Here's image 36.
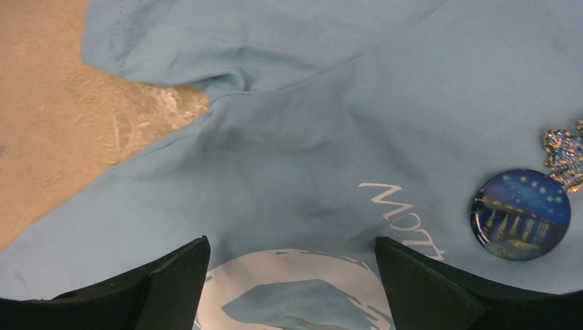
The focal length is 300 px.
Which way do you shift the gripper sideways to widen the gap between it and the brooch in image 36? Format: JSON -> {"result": "left"}
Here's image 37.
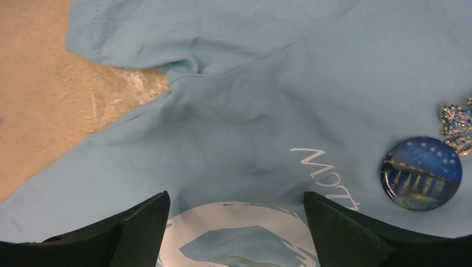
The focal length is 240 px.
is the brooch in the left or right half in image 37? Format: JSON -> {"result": "right"}
